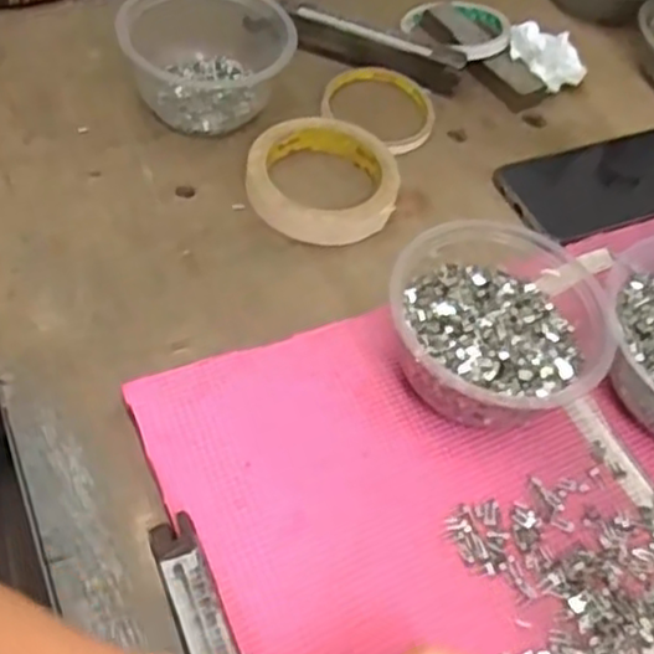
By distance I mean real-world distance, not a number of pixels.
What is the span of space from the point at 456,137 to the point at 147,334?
0.930 feet

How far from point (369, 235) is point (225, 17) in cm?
20.1

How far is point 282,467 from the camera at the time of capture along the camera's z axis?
0.433 m

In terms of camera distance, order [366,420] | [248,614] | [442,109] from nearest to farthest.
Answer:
[248,614] < [366,420] < [442,109]

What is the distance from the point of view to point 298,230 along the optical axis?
1.733 feet

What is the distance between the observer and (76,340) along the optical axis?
1.520 ft

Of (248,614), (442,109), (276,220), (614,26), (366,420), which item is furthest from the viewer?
(614,26)

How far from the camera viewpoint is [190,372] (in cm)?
45.4

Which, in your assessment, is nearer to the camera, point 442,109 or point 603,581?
point 603,581

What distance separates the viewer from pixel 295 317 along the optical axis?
492 millimetres

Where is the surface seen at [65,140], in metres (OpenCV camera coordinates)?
(-0.172, -0.122, 0.552)

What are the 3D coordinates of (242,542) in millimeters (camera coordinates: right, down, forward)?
(-40, 102, 410)

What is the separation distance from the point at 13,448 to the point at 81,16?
0.358 metres

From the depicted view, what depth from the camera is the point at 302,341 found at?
0.481 meters

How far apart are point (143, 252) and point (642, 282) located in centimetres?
28.7

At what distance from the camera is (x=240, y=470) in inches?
16.83

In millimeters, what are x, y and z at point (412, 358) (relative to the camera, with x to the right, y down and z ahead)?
(43, 16, 435)

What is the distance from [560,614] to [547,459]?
8.0cm

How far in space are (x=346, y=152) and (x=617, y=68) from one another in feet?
0.907

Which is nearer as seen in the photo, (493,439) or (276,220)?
(493,439)

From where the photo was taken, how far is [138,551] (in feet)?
1.337

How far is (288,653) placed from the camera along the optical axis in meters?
0.384
